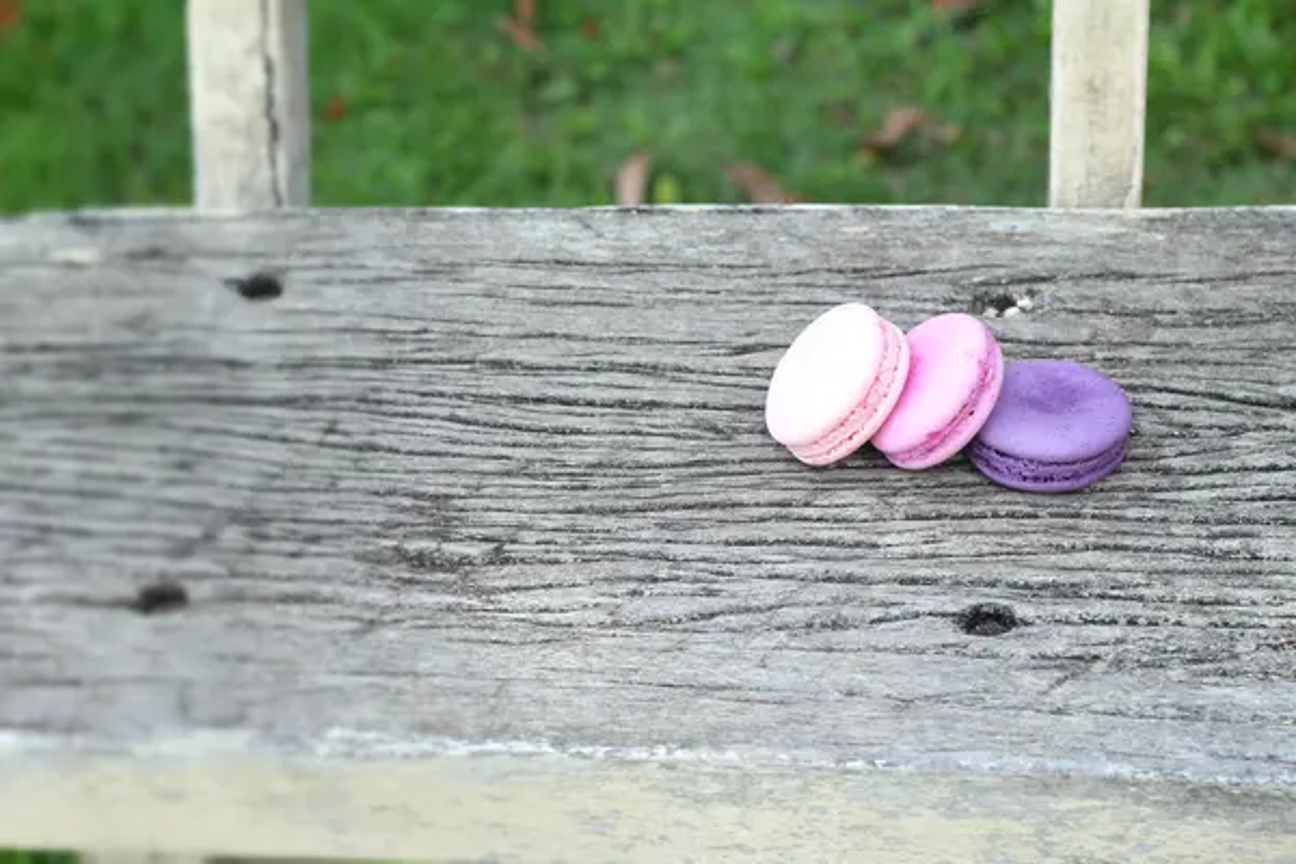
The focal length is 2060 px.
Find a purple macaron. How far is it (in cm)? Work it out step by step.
Position in the image: (1053, 428)
Edge pixels: (968, 454), (1128, 405)
Size in the image = sqrt((1128 - 968)^2 + (454 - 405)^2) = 167 px
Real size ≈ 4.4 cm
Distance = focal length * real size / size in the image = 2060 * 4.4 / 167 = 54.3 cm
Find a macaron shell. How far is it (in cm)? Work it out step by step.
Position in the image: (942, 392)
Edge pixels: (906, 467), (975, 318)
Size in the image = sqrt((975 - 906)^2 + (467 - 318)^2) = 164 px
Real size ≈ 4.3 cm
Distance = focal length * real size / size in the image = 2060 * 4.3 / 164 = 54.0 cm
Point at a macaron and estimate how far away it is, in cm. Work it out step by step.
Position in the image: (837, 383)
Edge pixels: (791, 452), (880, 316)
Size in the image = sqrt((880 - 791)^2 + (452 - 316)^2) = 163 px
Real size ≈ 4.3 cm
Distance = focal length * real size / size in the image = 2060 * 4.3 / 163 = 54.3 cm
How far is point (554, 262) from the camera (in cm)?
58.9
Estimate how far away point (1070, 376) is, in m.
0.547
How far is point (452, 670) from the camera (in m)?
0.531
